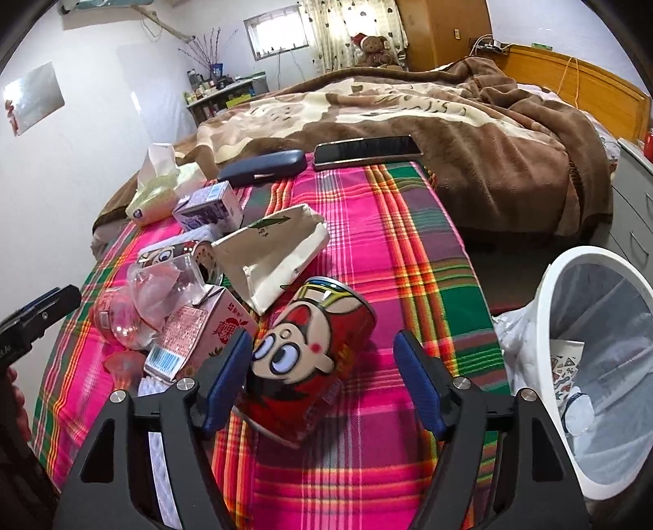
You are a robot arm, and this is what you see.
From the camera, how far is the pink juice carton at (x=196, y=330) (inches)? Approx. 5.1 in
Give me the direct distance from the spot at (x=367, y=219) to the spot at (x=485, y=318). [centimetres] Approx. 14.2 cm
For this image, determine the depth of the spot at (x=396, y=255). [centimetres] Approx. 20.1 cm
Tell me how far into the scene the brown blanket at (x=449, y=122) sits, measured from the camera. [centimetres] Approx. 47.2 cm
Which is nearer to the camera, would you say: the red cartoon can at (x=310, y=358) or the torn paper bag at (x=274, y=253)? The red cartoon can
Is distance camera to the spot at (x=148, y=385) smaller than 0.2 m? Yes
